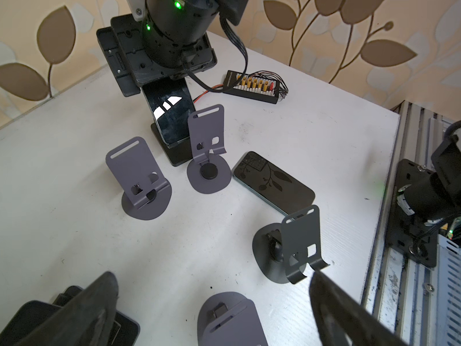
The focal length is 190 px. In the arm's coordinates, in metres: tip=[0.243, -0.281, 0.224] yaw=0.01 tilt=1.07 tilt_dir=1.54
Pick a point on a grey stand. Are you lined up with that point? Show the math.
Grey stand: pixel (206, 141)
Going straight down, the gripper lands at: (205, 302)
Offset right in the image ≈ -0.005 m
Offset up in the image ≈ 0.204 m
Image right, in the arm's axes = (cos(yaw), sin(yaw)) = (cos(0.01), sin(0.01)) = (1.000, 0.010)
Image up, in the arm's axes = (-sin(yaw), cos(yaw)) = (-0.010, 1.000)
Move = offset right × image right + offset up × image up = -0.005 × (1.000, 0.010) + 0.204 × (-0.010, 1.000) = (-0.007, 0.204) m
Target = tip + move = (0.243, -0.281) + (-0.007, 0.204) = (0.236, -0.077) m
Length of the move = √((-0.007)² + 0.204²) = 0.204 m
Lined up (within 0.02 m)? 0.204 ≥ 0.02, so no
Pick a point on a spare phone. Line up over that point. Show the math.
Spare phone: pixel (273, 182)
Going straight down, the gripper lands at: (205, 302)
Offset right in the image ≈ 0.124 m
Offset up in the image ≈ 0.177 m
Image right, in the arm's axes = (cos(yaw), sin(yaw)) = (cos(0.01), sin(0.01)) = (1.000, 0.010)
Image up, in the arm's axes = (-sin(yaw), cos(yaw)) = (-0.010, 1.000)
Move = offset right × image right + offset up × image up = 0.124 × (1.000, 0.010) + 0.177 × (-0.010, 1.000) = (0.122, 0.178) m
Target = tip + move = (0.243, -0.281) + (0.122, 0.178) = (0.365, -0.103) m
Length of the move = √(0.122² + 0.178²) = 0.216 m
Lined up before moving (within 0.02 m)? 0.216 ≥ 0.02, so no
